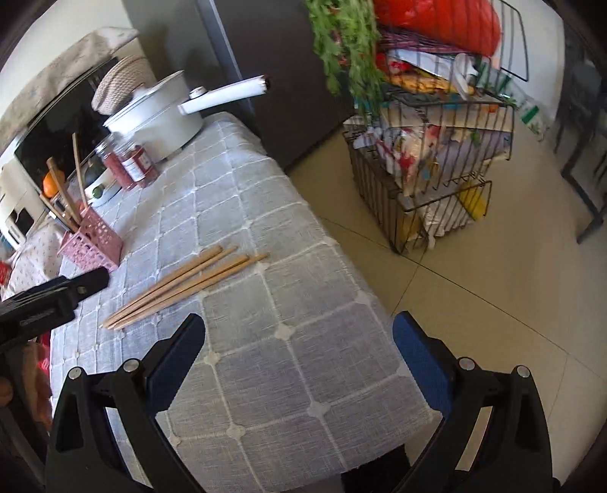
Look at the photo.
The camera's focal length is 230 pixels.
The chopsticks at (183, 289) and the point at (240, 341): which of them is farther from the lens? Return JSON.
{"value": "chopsticks at (183, 289)"}
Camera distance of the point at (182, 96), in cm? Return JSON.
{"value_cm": 40.3}
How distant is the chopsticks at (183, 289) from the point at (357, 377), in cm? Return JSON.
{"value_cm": 20.2}
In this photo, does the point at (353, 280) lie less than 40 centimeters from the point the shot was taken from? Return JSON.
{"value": true}
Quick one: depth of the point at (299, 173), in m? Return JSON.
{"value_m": 0.817}
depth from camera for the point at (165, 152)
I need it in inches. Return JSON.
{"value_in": 17.6}
